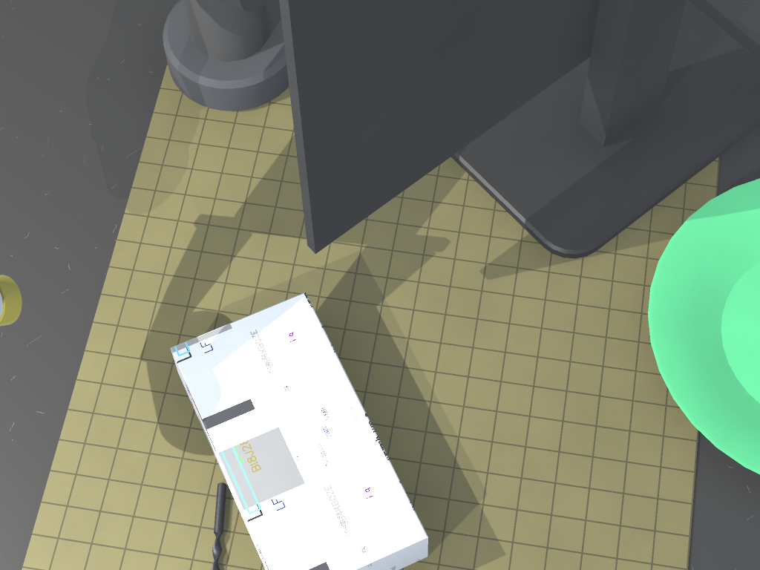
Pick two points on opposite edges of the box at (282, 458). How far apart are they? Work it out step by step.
Actual size ≈ 9.4 cm
Edge pixels: (228, 483), (369, 420)
Size in the image = √((369 - 228)² + (483 - 420)²) = 154 px
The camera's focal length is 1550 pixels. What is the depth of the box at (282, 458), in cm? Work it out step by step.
Distance = focal length · actual size / size in the image = 1550 · 9.4 / 154 = 94.6 cm
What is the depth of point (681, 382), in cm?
98.5
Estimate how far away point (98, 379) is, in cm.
101.2
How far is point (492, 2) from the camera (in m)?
0.88
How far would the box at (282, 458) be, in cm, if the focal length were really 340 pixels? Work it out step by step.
Distance = focal length · actual size / size in the image = 340 · 9.4 / 154 = 20.8 cm
